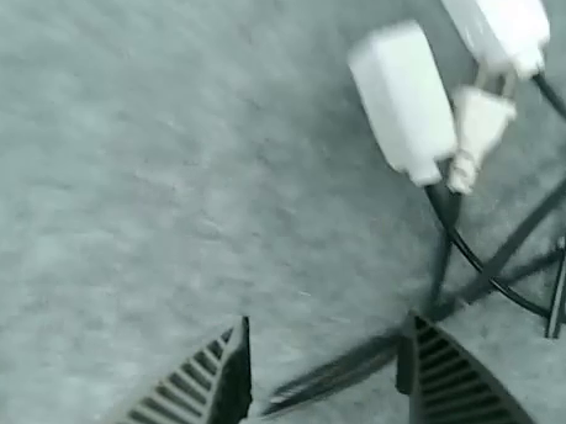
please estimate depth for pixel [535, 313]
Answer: Somewhere near 22.1 cm.
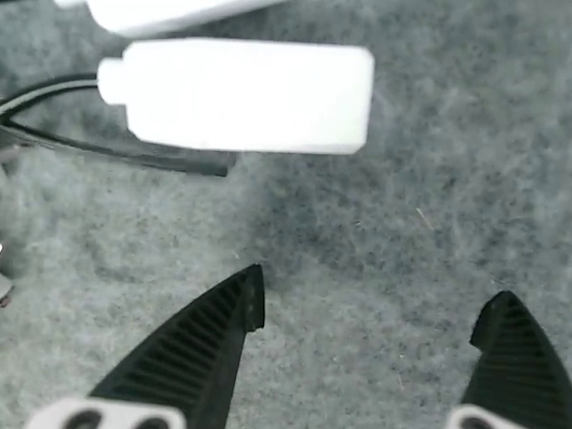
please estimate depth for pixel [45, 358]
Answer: Somewhere near 13.4 cm.
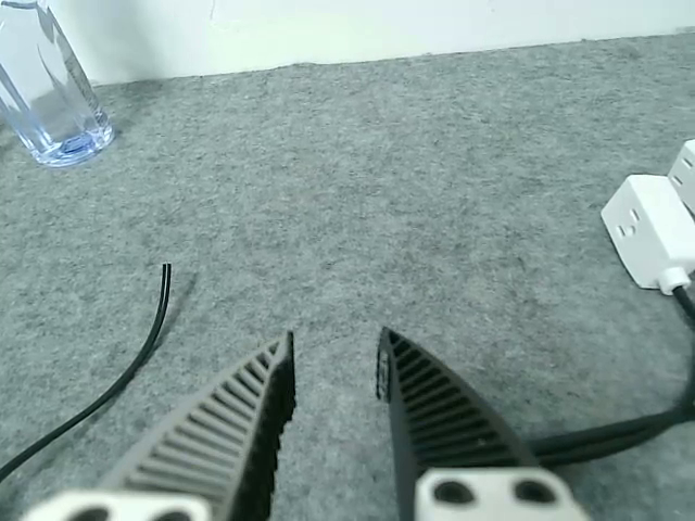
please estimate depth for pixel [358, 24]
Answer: Somewhere near 39.8 cm.
